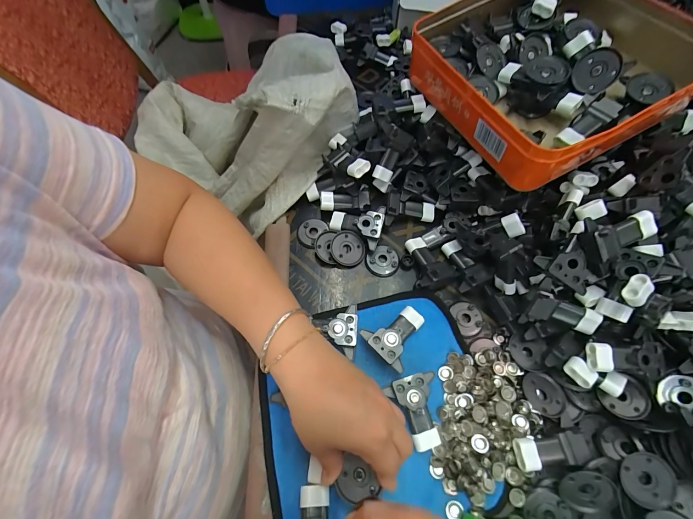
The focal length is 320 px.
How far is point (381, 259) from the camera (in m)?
0.383
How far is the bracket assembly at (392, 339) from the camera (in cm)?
33.7
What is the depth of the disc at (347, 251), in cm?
38.8
